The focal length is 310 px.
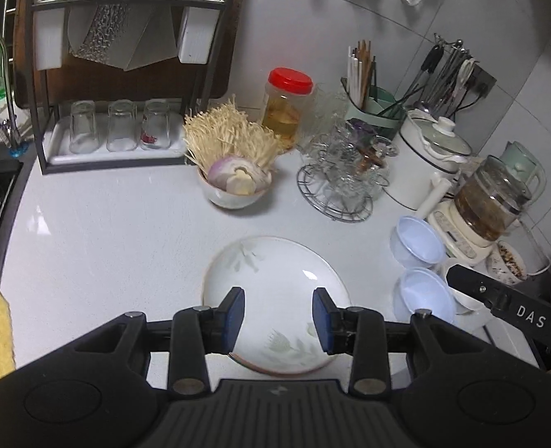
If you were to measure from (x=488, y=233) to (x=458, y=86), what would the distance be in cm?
36.7

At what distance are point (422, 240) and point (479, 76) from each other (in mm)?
640

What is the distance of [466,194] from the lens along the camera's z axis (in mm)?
613

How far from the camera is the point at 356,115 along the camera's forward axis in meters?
0.630

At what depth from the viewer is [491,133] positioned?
100.9 centimetres

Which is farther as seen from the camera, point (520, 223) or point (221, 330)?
point (520, 223)

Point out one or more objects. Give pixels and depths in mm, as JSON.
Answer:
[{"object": "white plate", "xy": [276, 294], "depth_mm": 406}, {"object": "red-lidded amber jar", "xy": [286, 106], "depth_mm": 592}]

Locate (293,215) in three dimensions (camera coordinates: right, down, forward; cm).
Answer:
(3.0, -1.5, 53.8)

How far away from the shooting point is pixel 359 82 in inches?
22.72

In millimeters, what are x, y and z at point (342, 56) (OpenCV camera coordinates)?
(151, -379, 622)

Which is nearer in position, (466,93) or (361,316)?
(361,316)

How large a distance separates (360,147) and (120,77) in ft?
1.400

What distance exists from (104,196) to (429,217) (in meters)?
0.638

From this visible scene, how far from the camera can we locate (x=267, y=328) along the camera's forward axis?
0.371m

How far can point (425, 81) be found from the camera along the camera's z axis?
2.244 ft

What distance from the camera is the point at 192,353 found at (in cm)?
7.5

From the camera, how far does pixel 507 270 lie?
1.798ft
